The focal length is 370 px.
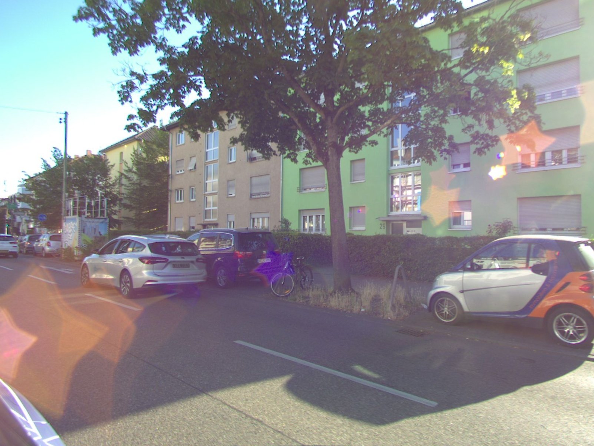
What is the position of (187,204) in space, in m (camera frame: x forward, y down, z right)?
(35.27, -1.65, -10.26)

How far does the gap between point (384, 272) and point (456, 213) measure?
7.77m

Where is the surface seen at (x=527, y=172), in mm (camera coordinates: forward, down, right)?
(15592, -2134, 9987)

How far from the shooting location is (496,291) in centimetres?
571

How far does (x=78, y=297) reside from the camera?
9.71 meters

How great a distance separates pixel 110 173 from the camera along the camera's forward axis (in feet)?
136

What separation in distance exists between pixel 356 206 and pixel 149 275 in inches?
597

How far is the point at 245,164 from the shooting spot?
29318 mm

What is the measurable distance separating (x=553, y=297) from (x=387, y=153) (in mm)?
16038

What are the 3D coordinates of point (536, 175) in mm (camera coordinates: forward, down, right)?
(15141, -1943, 10105)

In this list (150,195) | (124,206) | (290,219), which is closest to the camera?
(290,219)

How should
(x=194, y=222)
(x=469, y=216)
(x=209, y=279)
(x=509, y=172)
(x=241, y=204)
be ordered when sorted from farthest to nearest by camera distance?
(x=194, y=222)
(x=241, y=204)
(x=469, y=216)
(x=509, y=172)
(x=209, y=279)

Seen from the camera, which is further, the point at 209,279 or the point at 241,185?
the point at 241,185

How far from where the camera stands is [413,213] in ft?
63.7

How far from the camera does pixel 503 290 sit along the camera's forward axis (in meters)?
5.58

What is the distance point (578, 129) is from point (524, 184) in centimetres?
280

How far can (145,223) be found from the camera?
3915 centimetres

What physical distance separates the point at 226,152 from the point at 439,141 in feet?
75.0

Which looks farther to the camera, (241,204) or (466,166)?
(241,204)

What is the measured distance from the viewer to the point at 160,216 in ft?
126

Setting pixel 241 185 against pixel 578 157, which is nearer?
pixel 578 157

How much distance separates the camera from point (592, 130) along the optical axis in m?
13.9

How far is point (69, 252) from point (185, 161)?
16260mm
